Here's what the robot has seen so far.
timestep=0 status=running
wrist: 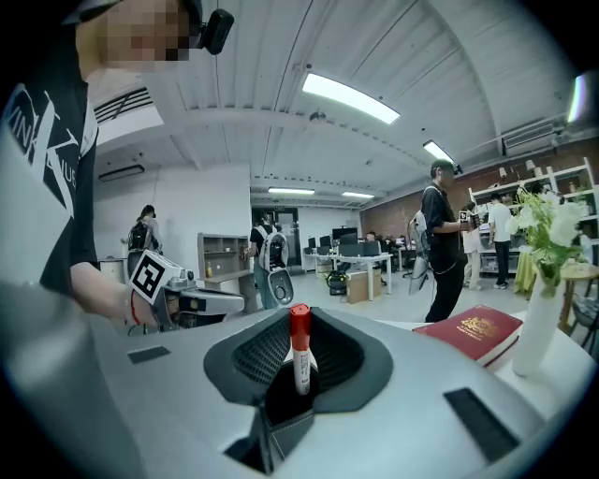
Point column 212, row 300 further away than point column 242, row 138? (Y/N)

N.

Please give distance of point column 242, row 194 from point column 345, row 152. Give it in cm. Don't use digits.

Two hundred twenty-five centimetres.

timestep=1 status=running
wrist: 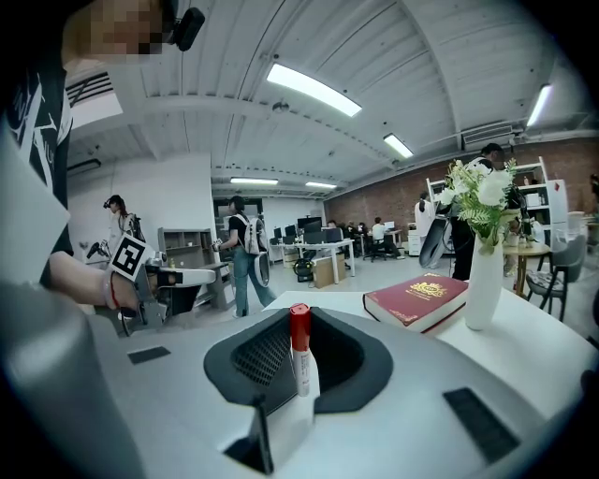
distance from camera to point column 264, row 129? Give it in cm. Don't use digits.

Two hundred four centimetres.

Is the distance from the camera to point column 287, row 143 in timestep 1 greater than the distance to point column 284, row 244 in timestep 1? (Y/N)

N.

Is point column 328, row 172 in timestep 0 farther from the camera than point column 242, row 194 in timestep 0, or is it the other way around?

Point column 328, row 172 in timestep 0.

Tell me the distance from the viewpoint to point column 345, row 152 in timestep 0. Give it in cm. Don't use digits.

Two hundred fifty-nine centimetres.

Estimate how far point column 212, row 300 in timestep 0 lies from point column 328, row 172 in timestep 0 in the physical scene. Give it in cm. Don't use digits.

Three hundred seventy-eight centimetres.

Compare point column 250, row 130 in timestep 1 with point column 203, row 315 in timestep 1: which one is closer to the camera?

Point column 203, row 315 in timestep 1.

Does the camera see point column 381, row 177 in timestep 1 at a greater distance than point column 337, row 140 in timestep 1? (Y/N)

Y.

